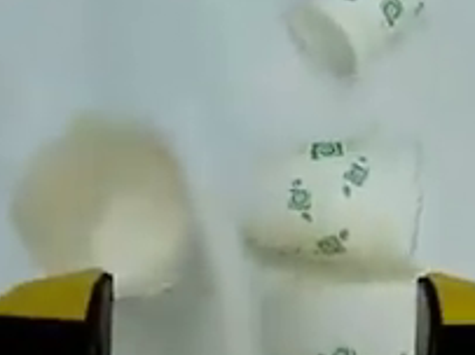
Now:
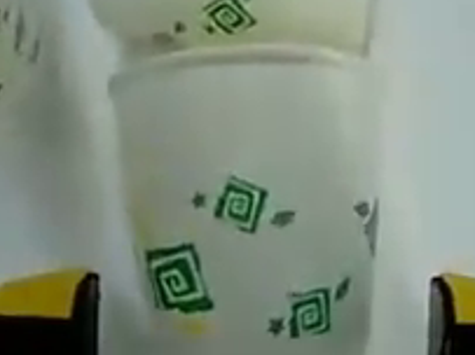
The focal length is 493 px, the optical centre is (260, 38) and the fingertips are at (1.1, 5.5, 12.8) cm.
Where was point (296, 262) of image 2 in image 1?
out of view
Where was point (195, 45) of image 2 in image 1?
[306, 258]
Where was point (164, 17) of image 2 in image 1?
[289, 245]
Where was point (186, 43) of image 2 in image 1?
[301, 259]
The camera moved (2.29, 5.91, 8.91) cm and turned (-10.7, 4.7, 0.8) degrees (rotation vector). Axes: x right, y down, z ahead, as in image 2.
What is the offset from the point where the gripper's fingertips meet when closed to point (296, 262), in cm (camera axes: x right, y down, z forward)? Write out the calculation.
Match in image 1: out of view, so can't triangulate
Depth by eye ≈ 9.6 cm
Right of the camera ≈ 0.8 cm
Down from the camera ≈ 4.7 cm
From the fingertips = (right, down, depth) − fingertips = (0.8, 4.7, 9.6) − (1.1, 5.5, 12.8) = (-0.3, -0.8, -3.2) cm
Between the fingers? maybe
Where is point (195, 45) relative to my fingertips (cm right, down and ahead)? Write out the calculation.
Match in image 1: (306, 258)
Lens distortion: too large to triangulate
Depth by eye ≈ 14.1 cm
Right of the camera = (x − centre x) × depth / focal length = (195 − 260) × 14.1 / 493 = -1.9 cm
Down from the camera = (y − centre y) × depth / focal length = (45 − 38) × 14.1 / 493 = 0.2 cm
From the fingertips = (right, down, depth) − fingertips = (-1.9, 0.2, 14.1) − (1.1, 5.5, 12.8) = (-3.0, -5.3, 1.3) cm
Between the fingers? no
